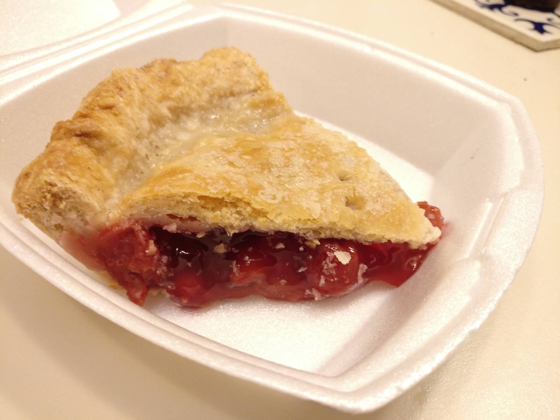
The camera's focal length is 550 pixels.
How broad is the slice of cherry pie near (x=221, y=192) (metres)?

I'd estimate 0.07 metres.

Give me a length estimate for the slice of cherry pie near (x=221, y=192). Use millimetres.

Approximately 115 millimetres.

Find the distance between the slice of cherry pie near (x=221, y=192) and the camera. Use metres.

The camera is 0.14 metres from the slice of cherry pie near (x=221, y=192).

